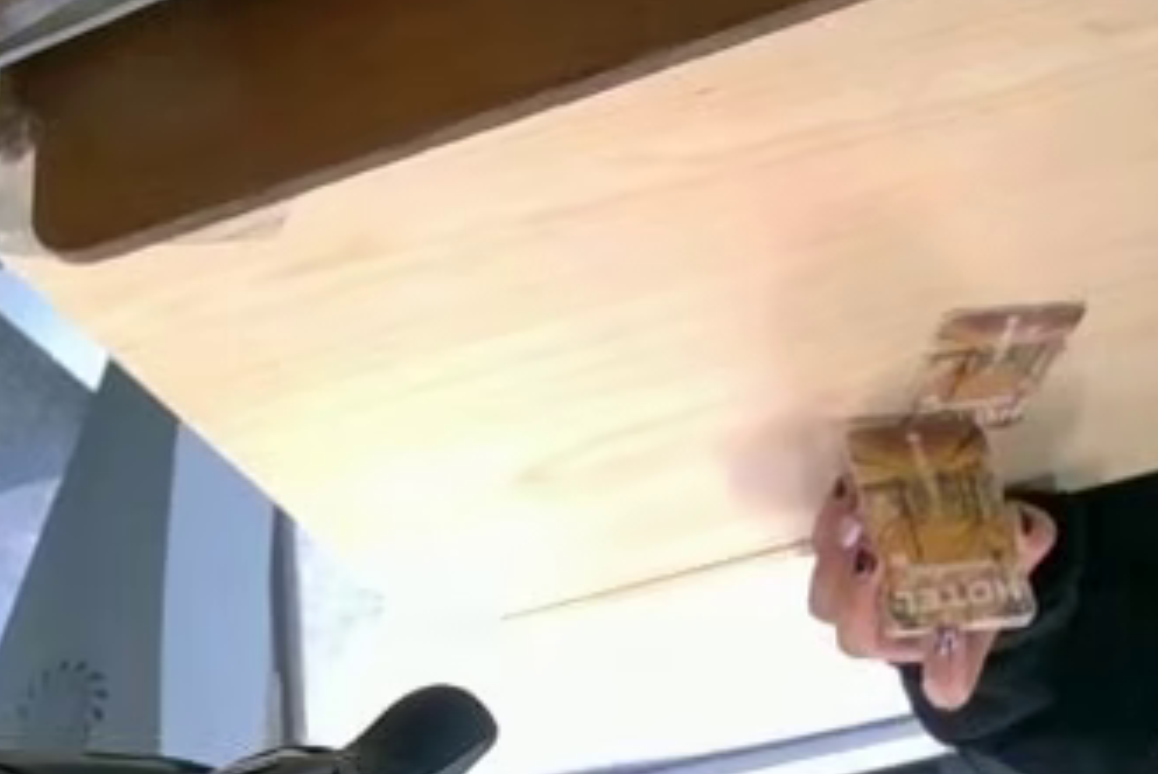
required jaw opening for the card at pixel <942, 534>: 5.4 cm
the card at pixel <942, 534> max extent: 8.5 cm
